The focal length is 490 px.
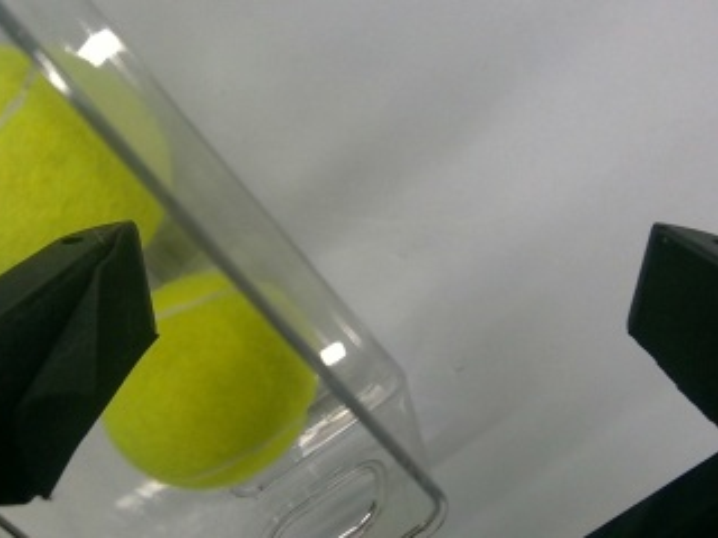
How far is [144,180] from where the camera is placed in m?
0.13

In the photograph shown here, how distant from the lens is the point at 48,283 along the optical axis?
64 mm

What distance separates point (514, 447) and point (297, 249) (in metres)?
0.13

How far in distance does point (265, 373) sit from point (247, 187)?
0.241 feet

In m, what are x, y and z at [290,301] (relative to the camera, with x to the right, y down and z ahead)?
(-0.027, 0.013, 0.191)

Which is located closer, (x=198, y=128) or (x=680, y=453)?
(x=198, y=128)

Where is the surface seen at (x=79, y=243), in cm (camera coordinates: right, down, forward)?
(-4.4, -0.4, 7.7)

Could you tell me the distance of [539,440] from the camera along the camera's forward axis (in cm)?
21.2

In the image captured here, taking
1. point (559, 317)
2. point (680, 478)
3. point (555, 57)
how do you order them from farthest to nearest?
point (680, 478)
point (559, 317)
point (555, 57)

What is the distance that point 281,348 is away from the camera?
0.462 feet

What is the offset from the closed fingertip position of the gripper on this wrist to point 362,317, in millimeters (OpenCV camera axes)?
(-6, 24, 87)

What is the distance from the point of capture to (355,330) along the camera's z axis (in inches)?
7.70

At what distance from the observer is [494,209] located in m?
0.18

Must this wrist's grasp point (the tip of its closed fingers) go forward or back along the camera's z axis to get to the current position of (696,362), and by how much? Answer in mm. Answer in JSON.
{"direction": "back", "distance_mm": 30}

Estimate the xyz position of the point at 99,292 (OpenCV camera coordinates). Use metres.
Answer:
(-0.039, 0.004, 0.073)

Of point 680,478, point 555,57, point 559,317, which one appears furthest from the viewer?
point 680,478

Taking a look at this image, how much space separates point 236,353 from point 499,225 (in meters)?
0.11

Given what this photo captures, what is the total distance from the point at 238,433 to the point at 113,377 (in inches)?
2.71

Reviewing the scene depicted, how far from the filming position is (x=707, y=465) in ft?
0.72

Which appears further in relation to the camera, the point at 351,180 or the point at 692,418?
the point at 692,418

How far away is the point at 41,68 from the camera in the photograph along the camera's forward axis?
113mm

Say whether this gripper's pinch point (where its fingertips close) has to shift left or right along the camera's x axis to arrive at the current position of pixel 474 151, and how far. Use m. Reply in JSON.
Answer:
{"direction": "right", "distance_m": 0.035}

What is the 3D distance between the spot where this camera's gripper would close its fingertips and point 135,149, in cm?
7.9

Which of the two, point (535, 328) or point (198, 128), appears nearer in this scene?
point (198, 128)

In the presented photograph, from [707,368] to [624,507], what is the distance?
0.19 metres

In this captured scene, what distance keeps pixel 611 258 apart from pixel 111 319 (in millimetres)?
180

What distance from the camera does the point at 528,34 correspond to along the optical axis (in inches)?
6.61
